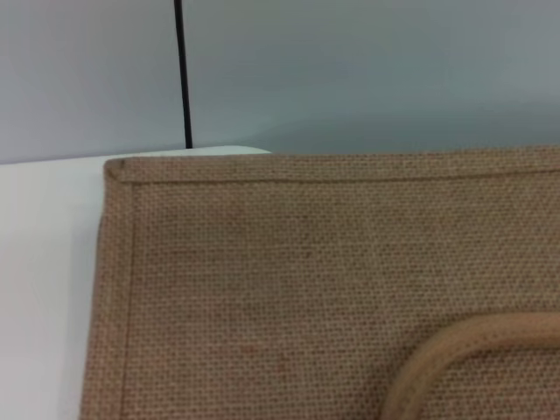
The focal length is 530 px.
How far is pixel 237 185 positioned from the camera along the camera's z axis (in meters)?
0.271

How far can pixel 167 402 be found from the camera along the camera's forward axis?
21.8cm

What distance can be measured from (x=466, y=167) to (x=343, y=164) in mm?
65

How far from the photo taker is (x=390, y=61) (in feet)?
0.867

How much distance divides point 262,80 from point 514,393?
0.597 ft

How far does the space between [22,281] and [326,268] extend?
0.144m

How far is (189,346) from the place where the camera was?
22.9 cm

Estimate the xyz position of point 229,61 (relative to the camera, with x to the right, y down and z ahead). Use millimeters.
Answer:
(-21, -71, 253)

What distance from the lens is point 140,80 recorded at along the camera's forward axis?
0.840 feet

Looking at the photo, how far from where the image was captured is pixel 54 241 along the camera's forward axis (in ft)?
0.870

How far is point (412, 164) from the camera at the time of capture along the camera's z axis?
11.09 inches

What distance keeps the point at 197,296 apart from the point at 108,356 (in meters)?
0.044

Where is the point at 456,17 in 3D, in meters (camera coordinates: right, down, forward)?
(0.084, -0.090, 0.248)

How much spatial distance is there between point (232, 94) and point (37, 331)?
0.144 m

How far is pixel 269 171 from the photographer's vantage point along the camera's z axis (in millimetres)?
273

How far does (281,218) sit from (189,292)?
58 mm

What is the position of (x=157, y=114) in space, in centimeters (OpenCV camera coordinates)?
(-6.0, -5.0, 27.4)

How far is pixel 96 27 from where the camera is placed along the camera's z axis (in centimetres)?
23.1
